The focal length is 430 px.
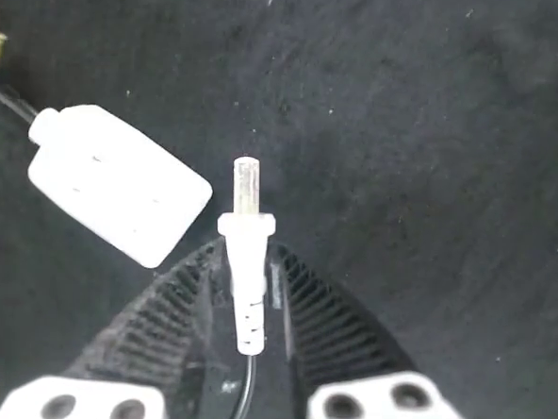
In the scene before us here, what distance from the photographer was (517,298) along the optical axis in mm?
160

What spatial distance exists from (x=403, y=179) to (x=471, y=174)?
0.88 inches

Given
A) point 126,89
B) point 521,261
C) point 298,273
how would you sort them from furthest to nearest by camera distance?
1. point 521,261
2. point 126,89
3. point 298,273

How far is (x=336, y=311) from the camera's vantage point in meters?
0.099

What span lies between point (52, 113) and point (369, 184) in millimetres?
101

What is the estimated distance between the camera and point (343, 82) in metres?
0.134

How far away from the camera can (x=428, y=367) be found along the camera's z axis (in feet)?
0.559

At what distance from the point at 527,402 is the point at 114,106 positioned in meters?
0.193

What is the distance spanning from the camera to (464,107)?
0.449 ft

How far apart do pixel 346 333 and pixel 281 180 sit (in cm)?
6.5

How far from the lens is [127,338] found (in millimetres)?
90

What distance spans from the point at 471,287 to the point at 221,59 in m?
0.118

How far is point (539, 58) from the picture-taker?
0.132m

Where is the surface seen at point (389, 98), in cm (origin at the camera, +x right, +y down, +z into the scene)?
(3.5, -3.5, 13.6)

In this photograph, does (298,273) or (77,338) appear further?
(77,338)

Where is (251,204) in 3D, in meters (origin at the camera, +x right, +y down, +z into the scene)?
(-0.007, -0.001, 0.115)

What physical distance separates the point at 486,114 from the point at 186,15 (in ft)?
0.324

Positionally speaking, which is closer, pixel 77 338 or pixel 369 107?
pixel 369 107

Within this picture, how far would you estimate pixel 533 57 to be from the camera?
132 mm

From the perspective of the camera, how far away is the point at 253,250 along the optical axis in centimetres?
11.9

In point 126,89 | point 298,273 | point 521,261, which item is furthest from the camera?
point 521,261

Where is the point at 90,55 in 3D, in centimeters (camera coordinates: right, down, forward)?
(-5.8, -4.8, 13.1)

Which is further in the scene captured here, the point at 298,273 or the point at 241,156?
the point at 241,156
